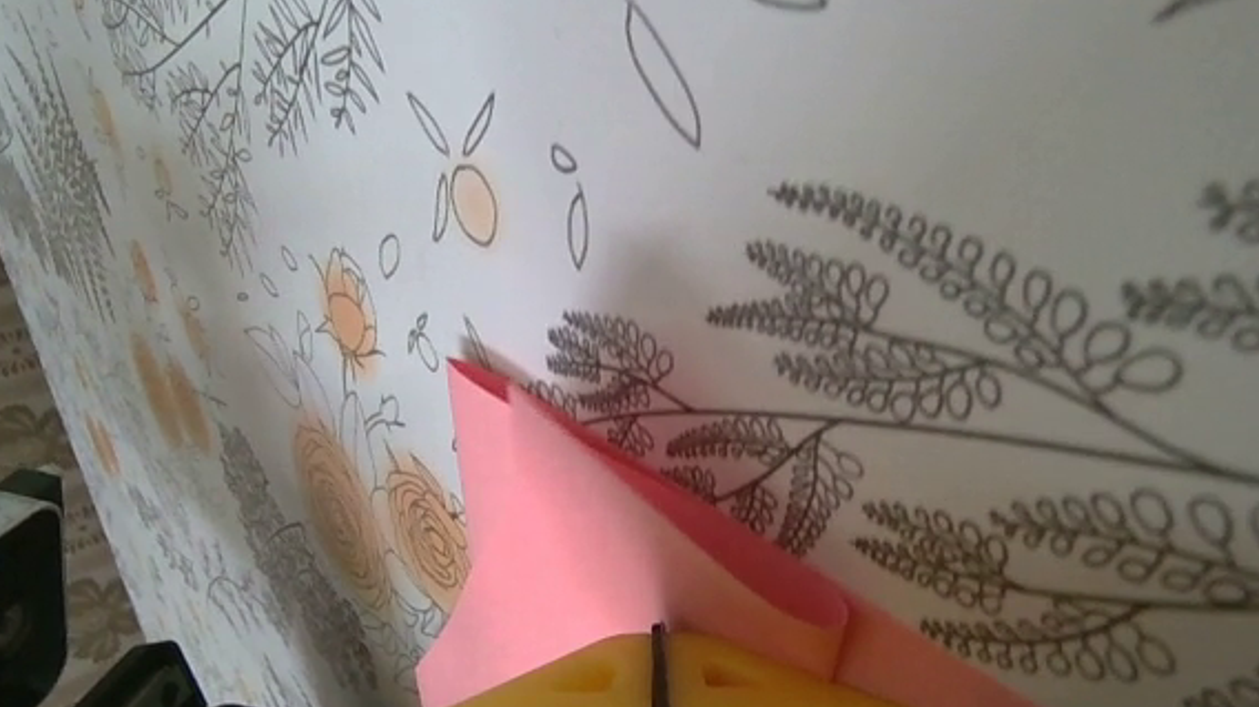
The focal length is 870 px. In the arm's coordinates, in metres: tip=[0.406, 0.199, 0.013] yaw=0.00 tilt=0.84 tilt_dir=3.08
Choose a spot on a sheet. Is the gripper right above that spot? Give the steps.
Sheet: at (566, 552)
Where the gripper would land: (678, 658)
Error right in the picture ~ -0.017 m
Error up in the picture ~ 0.006 m
Picture right, in the arm's axes = (cos(yaw), sin(yaw)) = (cos(0.00), sin(0.00)) = (1.000, 0.000)
Picture up, in the arm's axes = (-sin(yaw), cos(yaw)) = (0.000, 1.000)
Move = error right * picture right + error up * picture up = -0.017 * (1.000, 0.000) + 0.006 * (0.000, 1.000) = (-0.017, 0.006) m
Target = tip + move = (0.406, 0.199) + (-0.017, 0.006) = (0.389, 0.205) m
Distance to move = sqrt((-0.017)**2 + 0.006**2) = 0.018 m
Lined up (within 0.02 m)? 0.018 < 0.02, so yes
